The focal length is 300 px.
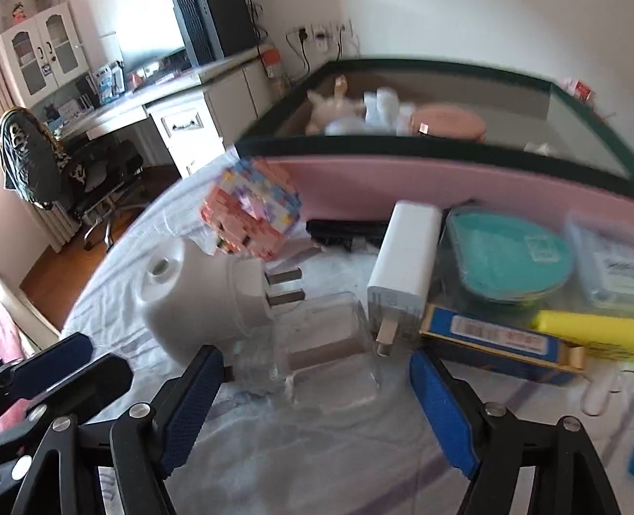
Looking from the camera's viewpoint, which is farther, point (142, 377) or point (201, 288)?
point (142, 377)

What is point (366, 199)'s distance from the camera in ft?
0.532

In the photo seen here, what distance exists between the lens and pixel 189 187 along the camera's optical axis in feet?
0.814

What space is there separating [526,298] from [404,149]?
0.089 m

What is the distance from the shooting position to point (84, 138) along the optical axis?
1213 millimetres

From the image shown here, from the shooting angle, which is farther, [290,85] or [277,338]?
[290,85]

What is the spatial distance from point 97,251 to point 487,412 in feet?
6.577

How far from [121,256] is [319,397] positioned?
189 mm

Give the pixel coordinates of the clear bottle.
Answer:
[320,354]

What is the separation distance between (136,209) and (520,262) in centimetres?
208.1

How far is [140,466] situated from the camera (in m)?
0.047

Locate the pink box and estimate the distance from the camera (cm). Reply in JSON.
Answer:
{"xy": [416, 183], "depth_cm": 14.6}

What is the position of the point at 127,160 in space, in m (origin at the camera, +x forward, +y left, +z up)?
(1.359, 1.053, 0.557)

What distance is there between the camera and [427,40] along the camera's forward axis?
2.988 ft

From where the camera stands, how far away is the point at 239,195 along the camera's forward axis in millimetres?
151

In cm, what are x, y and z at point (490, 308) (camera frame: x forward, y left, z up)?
(10.8, -7.2, -2.0)

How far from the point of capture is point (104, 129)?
1.037 metres

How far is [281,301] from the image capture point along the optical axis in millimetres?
118

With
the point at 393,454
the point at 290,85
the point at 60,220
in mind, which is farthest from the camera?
the point at 60,220
